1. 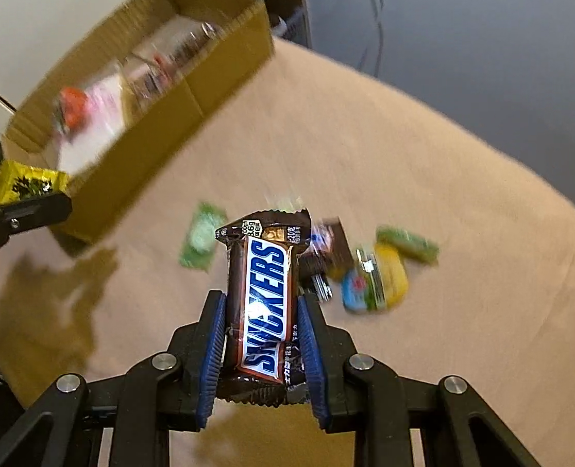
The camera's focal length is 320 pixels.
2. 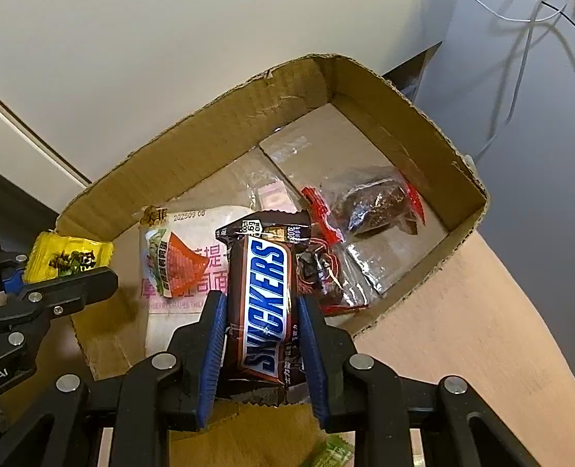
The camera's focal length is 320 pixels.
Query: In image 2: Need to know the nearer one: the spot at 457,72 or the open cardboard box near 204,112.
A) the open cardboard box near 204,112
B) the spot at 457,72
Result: A)
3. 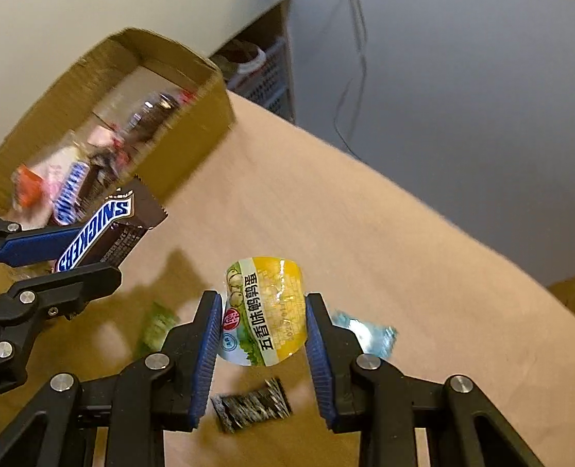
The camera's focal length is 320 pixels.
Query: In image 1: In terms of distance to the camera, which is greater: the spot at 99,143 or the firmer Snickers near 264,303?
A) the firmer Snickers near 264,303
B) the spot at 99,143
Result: B)
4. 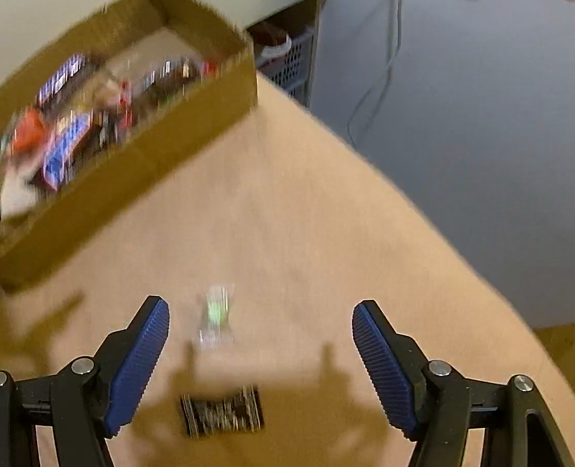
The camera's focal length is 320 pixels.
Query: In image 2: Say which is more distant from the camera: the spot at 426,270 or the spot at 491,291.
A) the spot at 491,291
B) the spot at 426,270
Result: A)
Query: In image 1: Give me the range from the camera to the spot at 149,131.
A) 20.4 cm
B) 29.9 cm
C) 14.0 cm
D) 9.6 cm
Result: A)
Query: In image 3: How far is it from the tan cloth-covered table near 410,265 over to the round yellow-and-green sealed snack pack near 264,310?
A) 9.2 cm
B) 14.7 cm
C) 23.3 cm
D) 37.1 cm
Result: B)
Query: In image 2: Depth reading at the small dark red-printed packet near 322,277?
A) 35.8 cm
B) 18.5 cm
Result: B)
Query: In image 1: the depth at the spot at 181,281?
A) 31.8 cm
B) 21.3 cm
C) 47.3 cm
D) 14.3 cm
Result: B)
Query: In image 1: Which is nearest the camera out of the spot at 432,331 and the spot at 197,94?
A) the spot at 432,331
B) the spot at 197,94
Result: A)
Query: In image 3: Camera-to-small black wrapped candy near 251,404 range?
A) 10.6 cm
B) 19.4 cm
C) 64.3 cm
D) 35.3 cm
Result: B)
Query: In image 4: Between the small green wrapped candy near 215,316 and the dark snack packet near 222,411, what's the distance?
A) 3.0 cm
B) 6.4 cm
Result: B)
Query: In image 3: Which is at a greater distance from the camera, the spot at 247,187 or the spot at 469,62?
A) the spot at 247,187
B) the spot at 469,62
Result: B)
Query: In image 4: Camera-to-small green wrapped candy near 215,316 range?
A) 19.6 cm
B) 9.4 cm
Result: A)
